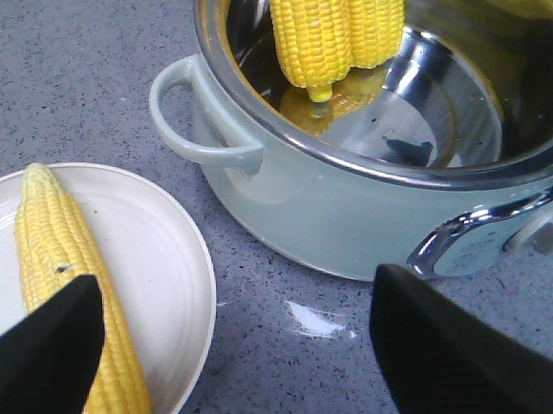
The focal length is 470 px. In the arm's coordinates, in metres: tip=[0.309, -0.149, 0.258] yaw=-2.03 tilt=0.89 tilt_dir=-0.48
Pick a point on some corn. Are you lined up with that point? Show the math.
Corn: pixel (309, 11)
Going straight down, the gripper lands at: (221, 388)
Error right in the picture ≈ 0.049 m
Error up in the picture ≈ 0.201 m
Picture right, in the arm's axes = (cos(yaw), sin(yaw)) = (cos(-2.03), sin(-2.03)) = (-0.443, -0.896)
Picture up, in the arm's axes = (-sin(yaw), cos(yaw)) = (0.896, -0.443)
Move = error right × picture right + error up × picture up = 0.049 × (-0.443, -0.896) + 0.201 × (0.896, -0.443) = (0.158, -0.133) m
Target = tip + move = (0.309, -0.149) + (0.158, -0.133) = (0.467, -0.282) m
Distance to move = √(0.158² + (-0.133)²) = 0.207 m
Lined up (within 0.02 m)? 0.207 ≥ 0.02, so no
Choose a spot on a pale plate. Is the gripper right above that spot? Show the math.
Pale plate: pixel (153, 245)
Going straight down, the gripper lands at: (221, 388)
Error right in the picture ≈ -0.048 m
Error up in the picture ≈ 0.088 m
Picture right, in the arm's axes = (cos(yaw), sin(yaw)) = (cos(-2.03), sin(-2.03)) = (-0.443, -0.896)
Picture up, in the arm's axes = (-sin(yaw), cos(yaw)) = (0.896, -0.443)
Move = error right × picture right + error up × picture up = -0.048 × (-0.443, -0.896) + 0.088 × (0.896, -0.443) = (0.100, 0.004) m
Target = tip + move = (0.309, -0.149) + (0.100, 0.004) = (0.409, -0.145) m
Distance to move = √(0.100² + 0.004²) = 0.100 m
Lined up (within 0.02 m)? 0.100 ≥ 0.02, so no
